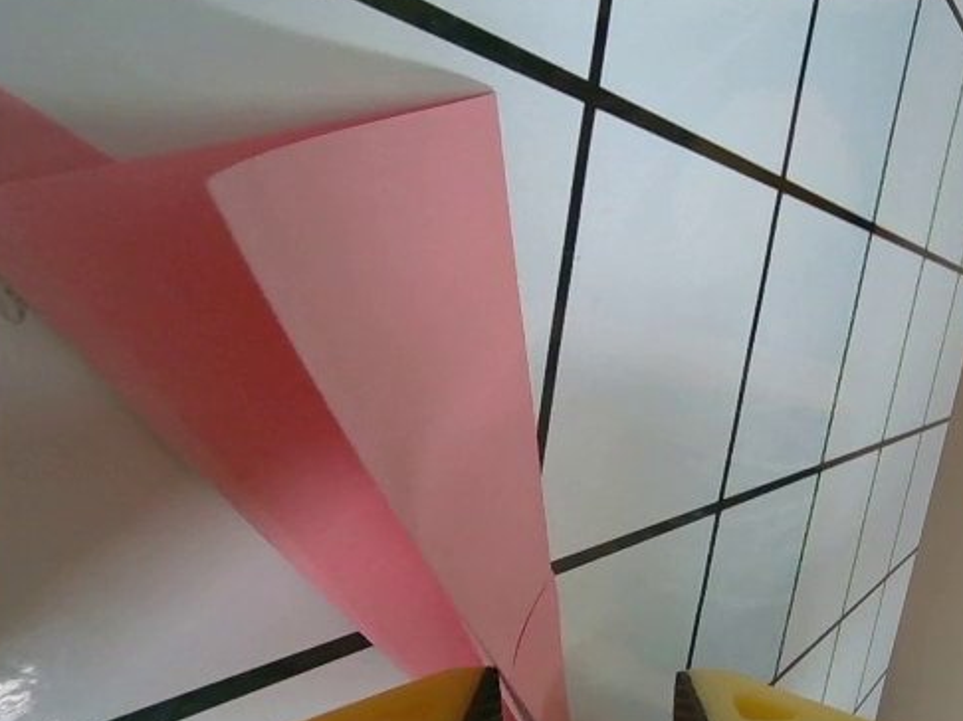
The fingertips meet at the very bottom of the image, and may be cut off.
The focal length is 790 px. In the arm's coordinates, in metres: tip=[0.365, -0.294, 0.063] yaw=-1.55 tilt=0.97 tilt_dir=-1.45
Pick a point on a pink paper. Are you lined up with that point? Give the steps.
Pink paper: at (379, 254)
Going straight down, the gripper lands at: (316, 572)
Error right in the picture: about 0.017 m
Error up in the picture: about 0.046 m
Picture right, in the arm's axes = (cos(yaw), sin(yaw)) = (cos(-1.55), sin(-1.55)) = (0.021, -1.000)
Picture up, in the arm's axes = (-sin(yaw), cos(yaw)) = (1.000, 0.021)
Move = error right * picture right + error up * picture up = 0.017 * (0.021, -1.000) + 0.046 * (1.000, 0.021) = (0.046, -0.016) m
Target = tip + move = (0.365, -0.294) + (0.046, -0.016) = (0.411, -0.310) m
Distance to move = sqrt(0.046^2 + (-0.016)^2) = 0.049 m
Lined up (within 0.02 m)? 0.049 >= 0.02, so no
